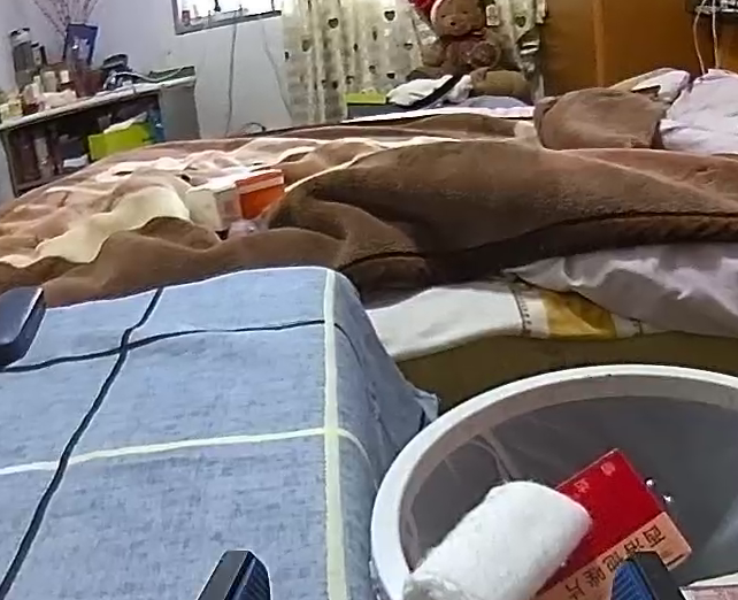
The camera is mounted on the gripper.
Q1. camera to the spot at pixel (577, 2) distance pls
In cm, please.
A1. 213.7 cm

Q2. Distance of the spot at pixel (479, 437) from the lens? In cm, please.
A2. 36.2 cm

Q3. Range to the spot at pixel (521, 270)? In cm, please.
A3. 83.1 cm

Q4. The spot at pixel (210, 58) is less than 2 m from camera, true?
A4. no

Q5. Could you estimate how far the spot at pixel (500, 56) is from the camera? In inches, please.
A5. 104.3 in

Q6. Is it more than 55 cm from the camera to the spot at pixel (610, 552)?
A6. no

